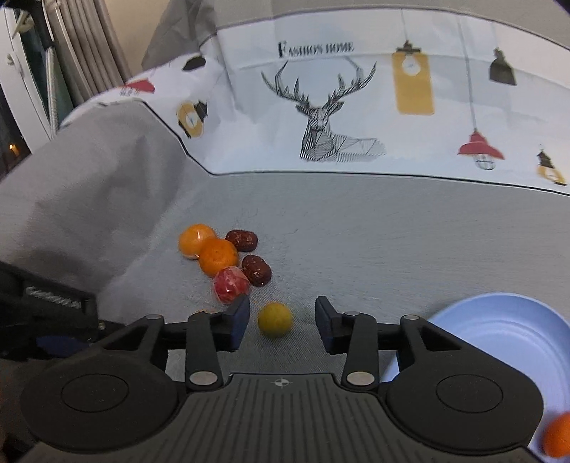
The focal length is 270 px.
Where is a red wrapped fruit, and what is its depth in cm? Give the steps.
Position in the image: (231, 285)
Opposite edges: (215, 293), (245, 276)
Size in pixels = √((245 − 215)² + (293 − 276)²) = 34 px
Physical size ≈ 3.0 cm
Depth = focal length × physical size ÷ size in pixels = 270 × 3.0 ÷ 34 = 23.8 cm
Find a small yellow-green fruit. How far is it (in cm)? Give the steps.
Position in the image: (275, 320)
Opposite edges: (257, 320), (293, 320)
Size in pixels = 293 − 257 = 36 px
Physical size ≈ 2.8 cm
Depth = focal length × physical size ÷ size in pixels = 270 × 2.8 ÷ 36 = 21.0 cm
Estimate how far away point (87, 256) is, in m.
0.237
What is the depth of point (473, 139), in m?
0.305
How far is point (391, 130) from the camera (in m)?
0.354
